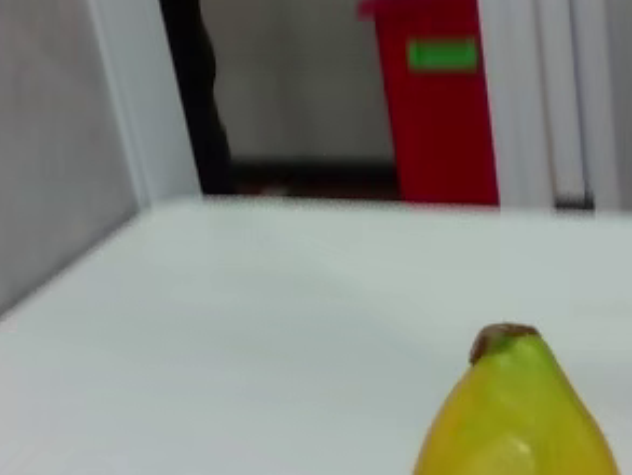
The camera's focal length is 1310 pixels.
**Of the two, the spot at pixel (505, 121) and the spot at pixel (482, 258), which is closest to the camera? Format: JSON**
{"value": "spot at pixel (482, 258)"}

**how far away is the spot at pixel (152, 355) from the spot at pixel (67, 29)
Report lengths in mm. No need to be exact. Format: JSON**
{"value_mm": 222}

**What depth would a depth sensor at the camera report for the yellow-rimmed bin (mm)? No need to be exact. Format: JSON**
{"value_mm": null}

